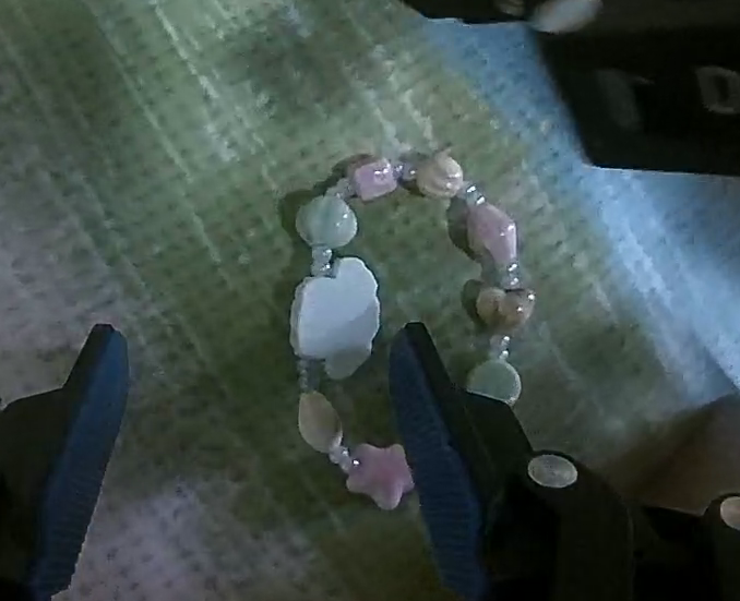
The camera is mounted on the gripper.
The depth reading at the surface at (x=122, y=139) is 5 inches.
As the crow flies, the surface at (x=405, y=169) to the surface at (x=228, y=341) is 2 inches.
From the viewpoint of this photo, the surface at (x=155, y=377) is 5 inches away.
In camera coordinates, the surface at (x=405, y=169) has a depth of 5 inches.
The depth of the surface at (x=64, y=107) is 5 inches.
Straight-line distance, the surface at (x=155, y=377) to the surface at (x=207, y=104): 2 inches.
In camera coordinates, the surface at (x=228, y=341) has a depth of 5 inches.
